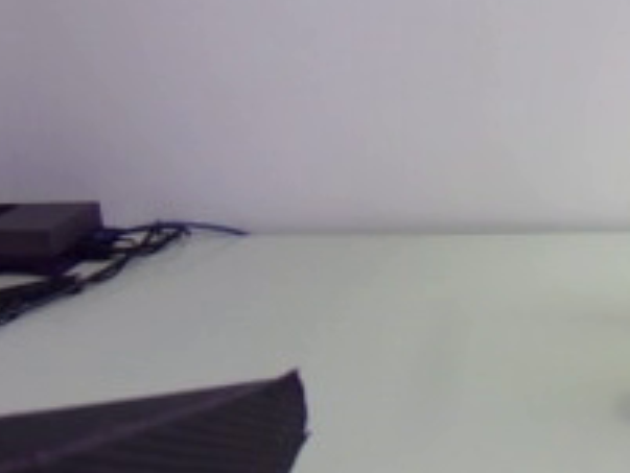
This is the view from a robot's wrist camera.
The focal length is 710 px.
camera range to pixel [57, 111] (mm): 912
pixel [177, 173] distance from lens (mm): 888
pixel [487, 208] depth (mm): 794
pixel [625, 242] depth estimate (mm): 714
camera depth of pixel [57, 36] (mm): 877
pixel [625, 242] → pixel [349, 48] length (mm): 375
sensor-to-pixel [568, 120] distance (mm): 736
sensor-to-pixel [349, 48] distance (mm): 778
